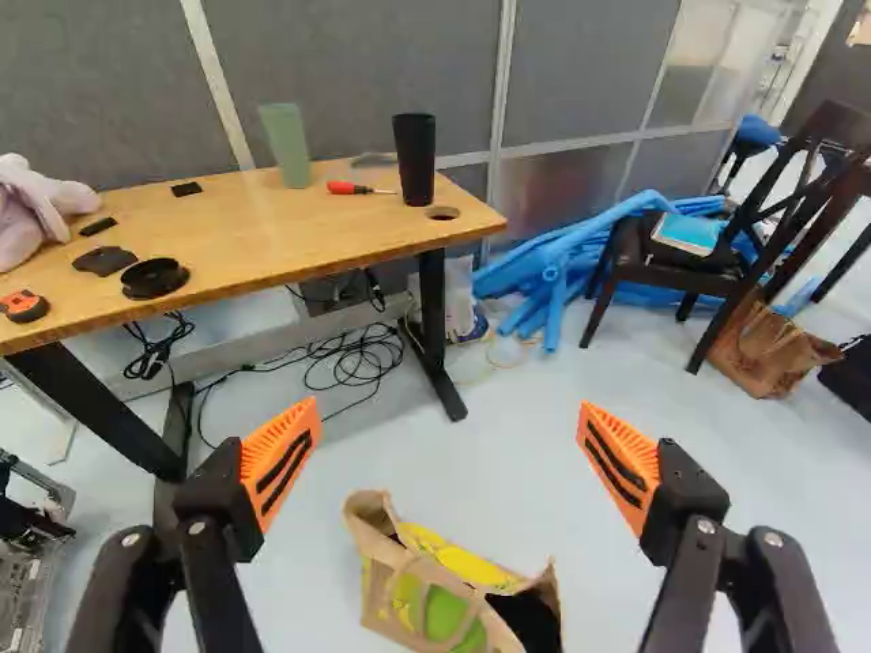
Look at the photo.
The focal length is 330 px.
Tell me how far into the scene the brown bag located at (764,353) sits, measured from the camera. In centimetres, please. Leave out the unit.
115.6
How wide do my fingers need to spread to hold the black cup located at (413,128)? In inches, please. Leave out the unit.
2.8
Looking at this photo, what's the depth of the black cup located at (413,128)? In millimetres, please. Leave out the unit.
637
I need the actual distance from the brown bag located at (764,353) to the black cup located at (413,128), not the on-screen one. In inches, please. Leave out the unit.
54.7
